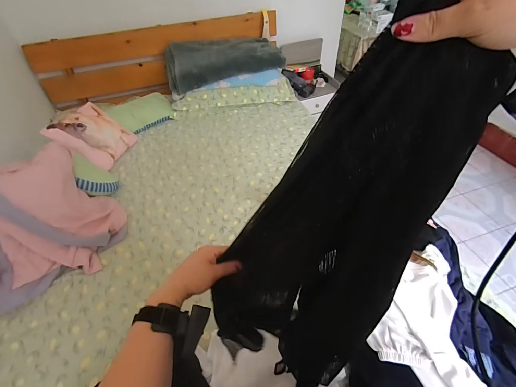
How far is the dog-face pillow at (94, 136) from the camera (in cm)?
130.4
